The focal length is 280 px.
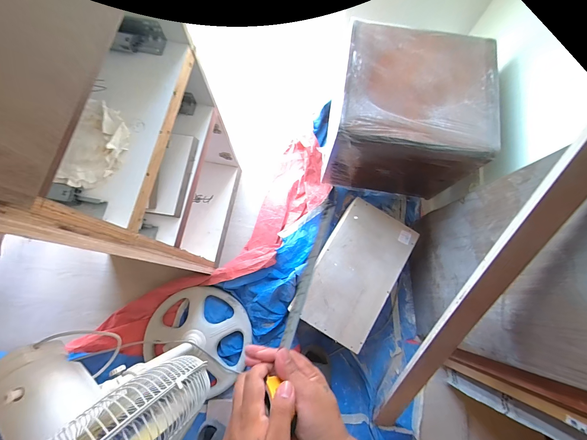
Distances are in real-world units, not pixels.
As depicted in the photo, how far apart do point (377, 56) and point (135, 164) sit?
0.771 metres

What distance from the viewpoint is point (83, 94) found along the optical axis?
1.113 ft

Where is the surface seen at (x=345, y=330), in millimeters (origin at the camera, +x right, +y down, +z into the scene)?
(179, 380, 945)

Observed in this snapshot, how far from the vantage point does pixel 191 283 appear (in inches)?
43.32

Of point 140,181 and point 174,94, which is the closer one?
point 140,181

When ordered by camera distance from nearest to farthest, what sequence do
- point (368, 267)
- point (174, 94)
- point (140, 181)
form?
point (140, 181) < point (174, 94) < point (368, 267)

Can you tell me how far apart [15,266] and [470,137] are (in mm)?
1777

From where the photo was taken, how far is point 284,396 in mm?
307

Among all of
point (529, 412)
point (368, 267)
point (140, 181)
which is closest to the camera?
point (140, 181)

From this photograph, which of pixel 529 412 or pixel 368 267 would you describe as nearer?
pixel 529 412

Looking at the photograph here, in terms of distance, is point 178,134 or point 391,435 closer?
point 178,134

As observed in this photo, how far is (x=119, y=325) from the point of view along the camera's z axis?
1091 mm

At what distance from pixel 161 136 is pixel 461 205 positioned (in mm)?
861

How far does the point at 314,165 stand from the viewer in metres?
1.203

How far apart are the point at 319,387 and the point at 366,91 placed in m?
0.793

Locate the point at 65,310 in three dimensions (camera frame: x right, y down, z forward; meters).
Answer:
(-0.958, 0.381, 1.161)

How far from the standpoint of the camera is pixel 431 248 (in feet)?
3.365

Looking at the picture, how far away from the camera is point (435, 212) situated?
1.006m

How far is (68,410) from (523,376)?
36.80 inches

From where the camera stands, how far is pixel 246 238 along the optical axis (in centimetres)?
124.1

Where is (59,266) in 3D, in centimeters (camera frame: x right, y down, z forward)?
(-99.0, 19.8, 116.4)

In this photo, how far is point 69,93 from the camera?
31.8 cm

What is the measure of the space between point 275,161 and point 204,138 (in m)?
0.562
